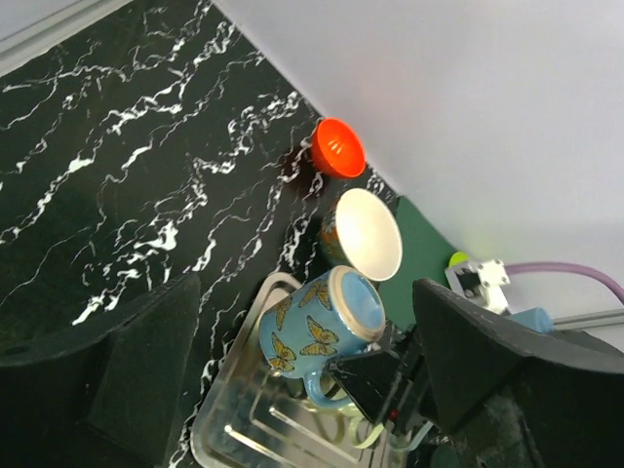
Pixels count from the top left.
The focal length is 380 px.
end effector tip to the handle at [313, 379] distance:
0.272 m
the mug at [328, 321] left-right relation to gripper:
Right
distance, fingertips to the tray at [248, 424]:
0.374 m
